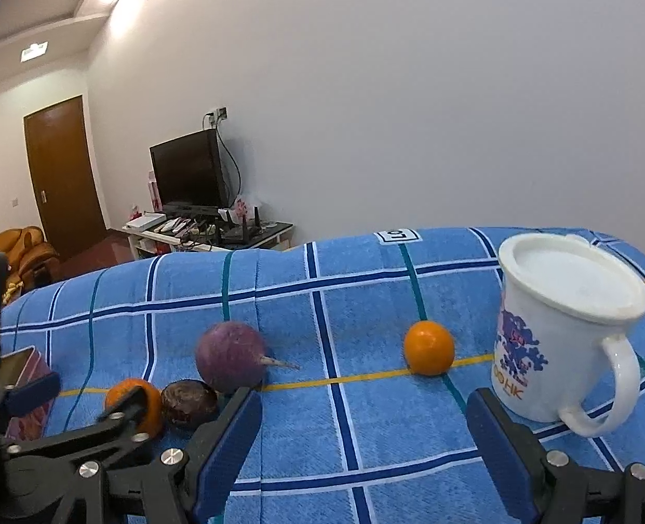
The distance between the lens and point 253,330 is 21cm.
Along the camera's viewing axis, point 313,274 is 26cm out.
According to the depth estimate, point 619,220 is 69cm from the camera.
